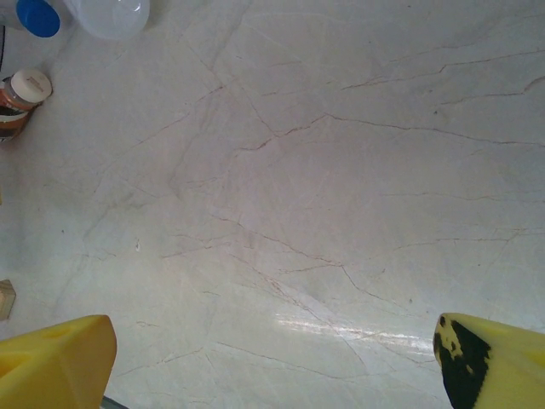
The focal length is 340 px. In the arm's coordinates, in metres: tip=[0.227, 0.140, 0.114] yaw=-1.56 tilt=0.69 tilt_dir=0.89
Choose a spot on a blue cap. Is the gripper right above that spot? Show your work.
Blue cap: at (38, 17)
Spot straight below the gripper: (377, 262)
Offset right in the picture ≈ -0.288 m
Offset up in the picture ≈ 0.199 m
Picture right, in the arm's axes = (cos(yaw), sin(yaw)) = (cos(-1.56), sin(-1.56)) = (0.011, -1.000)
Picture up, in the arm's axes = (-sin(yaw), cos(yaw)) = (1.000, 0.011)
Move = offset right × picture right + offset up × picture up = -0.288 × (0.011, -1.000) + 0.199 × (1.000, 0.011) = (0.196, 0.290) m
Target = tip + move = (0.227, 0.140) + (0.196, 0.290) = (0.423, 0.430) m
Length of the move = √(0.196² + 0.290²) = 0.350 m
Lined up (within 0.02 m)? 0.350 ≥ 0.02, so no
